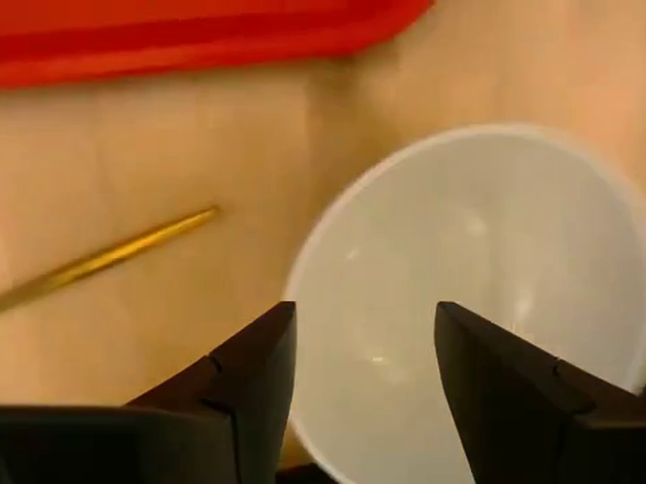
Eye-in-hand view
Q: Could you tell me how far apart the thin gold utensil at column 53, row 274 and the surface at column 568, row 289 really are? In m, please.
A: Somewhere around 0.245 m.
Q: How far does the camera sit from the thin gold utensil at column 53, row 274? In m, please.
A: The thin gold utensil at column 53, row 274 sits about 0.198 m away.
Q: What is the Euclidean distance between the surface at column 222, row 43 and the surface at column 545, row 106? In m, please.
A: About 0.169 m.
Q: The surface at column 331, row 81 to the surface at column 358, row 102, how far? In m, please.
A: They're about 0.017 m apart.
